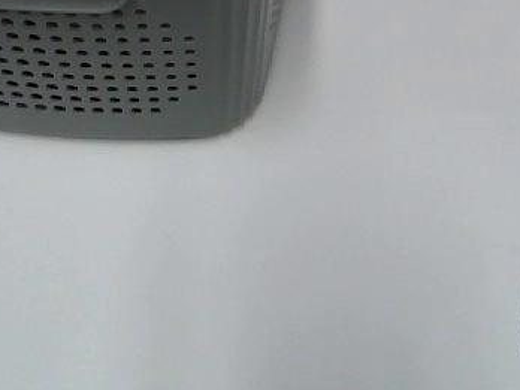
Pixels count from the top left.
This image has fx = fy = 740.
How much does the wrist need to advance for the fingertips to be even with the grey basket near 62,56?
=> 236 mm
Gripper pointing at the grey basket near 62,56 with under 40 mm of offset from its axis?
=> no
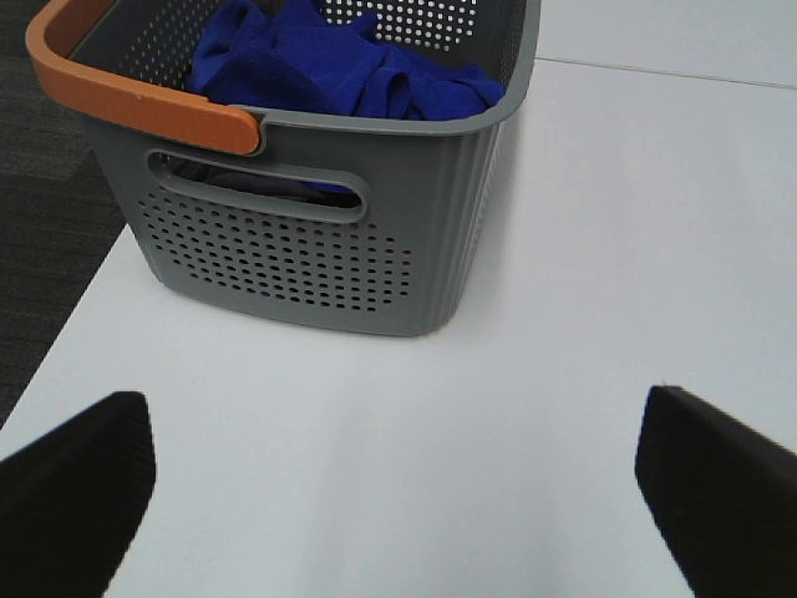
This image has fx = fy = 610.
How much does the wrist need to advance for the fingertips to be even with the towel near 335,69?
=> 403 mm
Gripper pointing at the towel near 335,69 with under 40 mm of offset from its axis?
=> no
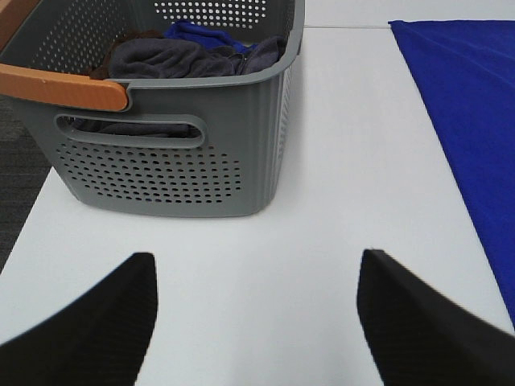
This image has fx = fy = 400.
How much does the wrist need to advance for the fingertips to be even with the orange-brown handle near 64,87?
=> 185 mm
